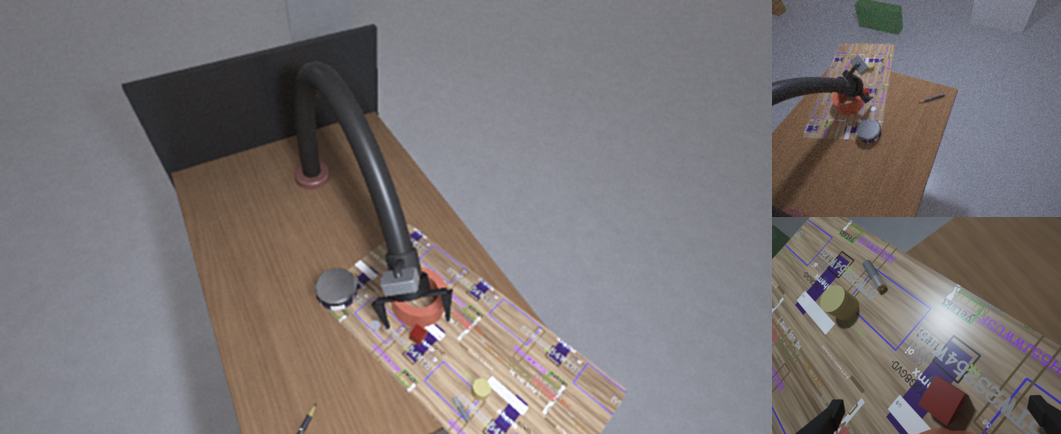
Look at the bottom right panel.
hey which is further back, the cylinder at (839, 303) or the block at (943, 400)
the cylinder

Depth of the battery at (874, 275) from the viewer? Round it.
9 in

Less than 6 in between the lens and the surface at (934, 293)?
no

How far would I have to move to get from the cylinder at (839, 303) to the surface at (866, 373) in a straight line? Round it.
3 in

